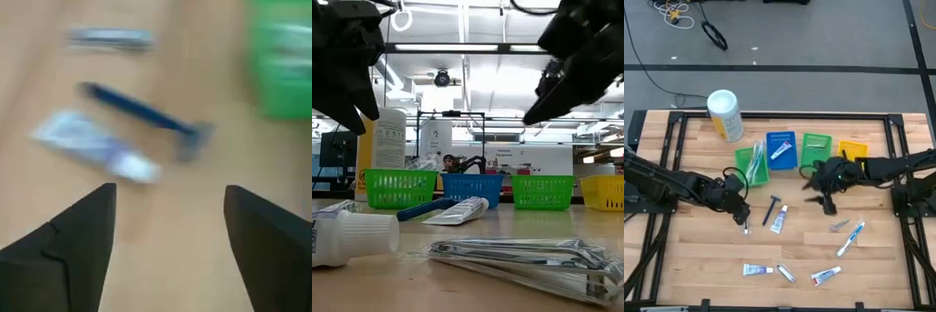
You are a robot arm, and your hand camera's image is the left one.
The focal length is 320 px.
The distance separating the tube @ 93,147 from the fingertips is 14 centimetres.
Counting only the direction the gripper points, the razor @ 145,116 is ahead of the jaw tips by 15 centimetres.
